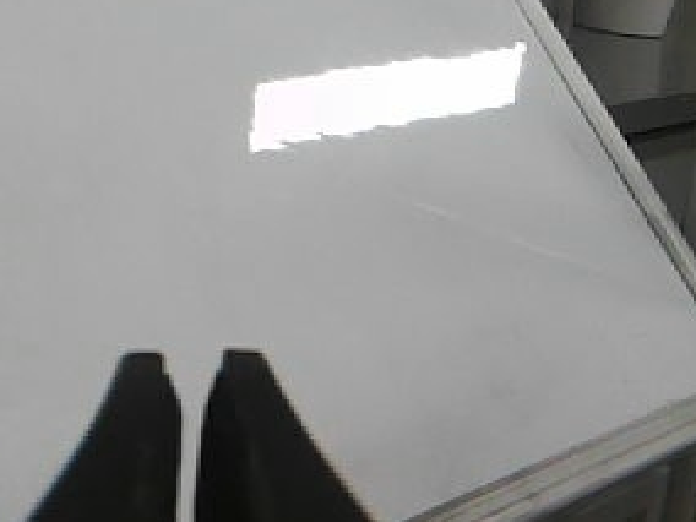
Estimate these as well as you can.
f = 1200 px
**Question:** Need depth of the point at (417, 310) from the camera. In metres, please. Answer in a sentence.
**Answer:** The point at (417, 310) has a depth from the camera of 0.526 m.

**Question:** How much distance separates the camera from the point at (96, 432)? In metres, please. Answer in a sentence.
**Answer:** The distance from the camera to the point at (96, 432) is 0.093 m.

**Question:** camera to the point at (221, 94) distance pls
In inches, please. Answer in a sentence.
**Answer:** From where the picture was taken, the point at (221, 94) is about 19.9 in away.

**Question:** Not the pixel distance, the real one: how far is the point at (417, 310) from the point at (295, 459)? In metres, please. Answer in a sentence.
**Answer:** Taking depth into account, the point at (417, 310) and the point at (295, 459) are 0.432 m apart.

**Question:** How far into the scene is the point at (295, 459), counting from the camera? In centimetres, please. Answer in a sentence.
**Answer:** Relative to the camera, the point at (295, 459) sits at a depth of 9.5 cm.

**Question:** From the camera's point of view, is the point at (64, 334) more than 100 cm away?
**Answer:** No

